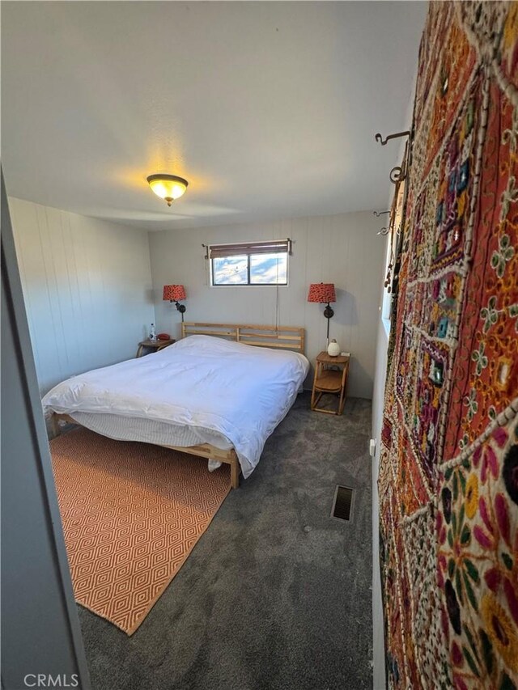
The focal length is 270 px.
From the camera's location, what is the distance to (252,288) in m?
4.02

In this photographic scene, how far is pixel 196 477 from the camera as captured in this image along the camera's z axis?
220 centimetres

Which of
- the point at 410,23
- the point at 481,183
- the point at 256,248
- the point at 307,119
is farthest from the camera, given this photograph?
the point at 256,248

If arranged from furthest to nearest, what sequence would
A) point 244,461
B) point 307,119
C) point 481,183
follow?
point 244,461
point 307,119
point 481,183

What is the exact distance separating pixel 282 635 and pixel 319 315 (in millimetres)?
3123

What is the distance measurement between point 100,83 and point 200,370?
2.25m

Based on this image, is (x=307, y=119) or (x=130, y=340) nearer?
(x=307, y=119)

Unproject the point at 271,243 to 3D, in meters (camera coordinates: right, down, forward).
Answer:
(0.17, -1.40, 3.78)

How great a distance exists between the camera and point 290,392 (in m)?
2.88

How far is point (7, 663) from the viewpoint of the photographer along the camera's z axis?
519 millimetres

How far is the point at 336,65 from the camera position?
116cm

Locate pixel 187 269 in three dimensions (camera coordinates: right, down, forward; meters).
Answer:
(-1.15, -1.21, 4.37)

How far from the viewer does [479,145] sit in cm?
33

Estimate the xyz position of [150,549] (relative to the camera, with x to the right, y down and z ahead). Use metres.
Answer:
(-0.64, 1.20, 1.60)

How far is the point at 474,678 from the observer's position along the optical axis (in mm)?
237

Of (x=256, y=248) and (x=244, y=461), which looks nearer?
(x=244, y=461)

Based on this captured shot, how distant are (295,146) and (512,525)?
2133mm

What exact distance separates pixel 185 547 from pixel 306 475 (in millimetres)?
1022

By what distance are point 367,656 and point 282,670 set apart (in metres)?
0.36

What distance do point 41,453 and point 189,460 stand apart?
6.51 ft

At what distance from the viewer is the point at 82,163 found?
2031 mm

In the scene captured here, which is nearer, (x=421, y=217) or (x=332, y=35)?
(x=421, y=217)

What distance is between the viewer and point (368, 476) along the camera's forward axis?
2.19 m
